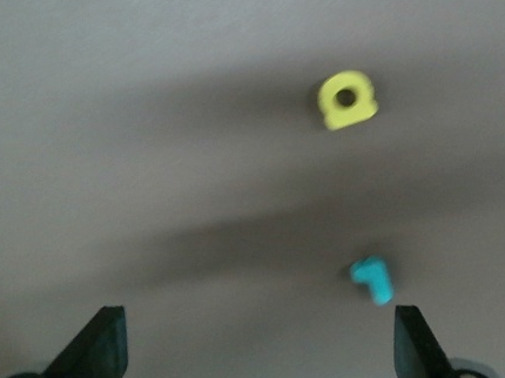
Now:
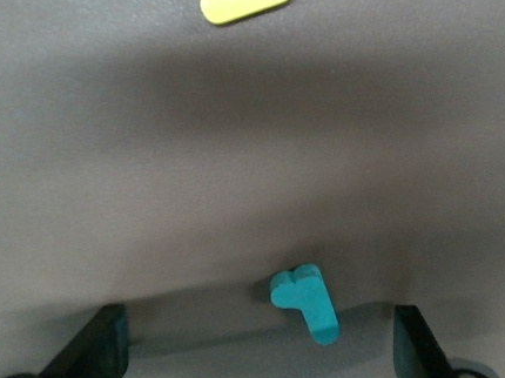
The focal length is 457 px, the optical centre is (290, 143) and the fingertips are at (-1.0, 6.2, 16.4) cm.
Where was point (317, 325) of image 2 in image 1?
[379, 293]
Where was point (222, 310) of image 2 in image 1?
[321, 283]
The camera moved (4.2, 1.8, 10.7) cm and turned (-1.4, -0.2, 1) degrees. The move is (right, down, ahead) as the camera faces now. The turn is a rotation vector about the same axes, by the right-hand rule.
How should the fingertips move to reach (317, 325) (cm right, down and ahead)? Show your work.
Match in image 1: (379, 293)
Lens distortion: small
Without the rotation = (379, 293) rotated by (1.4, 0.2, -1) degrees = (382, 279)
Disparity in x = 382 - 317 = 65 px
Pixels from centre = 382 - 290 = 92 px
Depth = (focal length × move right - pixels from centre × move ahead) / disparity = (457 × 4.2 - 92 × 10.7) / 65 = (1919.4 - 984.4) / 65 = 935 / 65 = 14.4 cm
Right of the camera = (x - centre x) × depth / focal length = (317 - 290) × 14.4 / 457 = 0.9 cm
Down from the camera = (y - centre y) × depth / focal length = (325 - 143) × 14.4 / 457 = 5.7 cm
Offset = (right, down, depth) - fingertips = (0.9, 5.7, 14.4) - (-1.0, 6.2, 16.4) = (1.9, -0.5, -2.0) cm
If I closed now, would that point be between the fingertips? yes
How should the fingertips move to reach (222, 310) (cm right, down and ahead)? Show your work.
Match in image 1: (321, 283)
Lens distortion: small
Without the rotation = (321, 283) rotated by (1.4, 0.2, -1) degrees = (325, 270)
Disparity in x = 325 - 222 = 103 px
Pixels from centre = 325 - 290 = 35 px
Depth = (focal length × move right - pixels from centre × move ahead) / disparity = (457 × 4.2 - 35 × 10.7) / 103 = (1919.4 - 374.5) / 103 = 1544.9 / 103 = 15.0 cm
Right of the camera = (x - centre x) × depth / focal length = (222 - 290) × 15.0 / 457 = -2.2 cm
Down from the camera = (y - centre y) × depth / focal length = (310 - 143) × 15.0 / 457 = 5.5 cm
Offset = (right, down, depth) - fingertips = (-2.2, 5.5, 15.0) - (-1.0, 6.2, 16.4) = (-1.2, -0.7, -1.4) cm
If I closed now, would that point be between the fingertips? yes
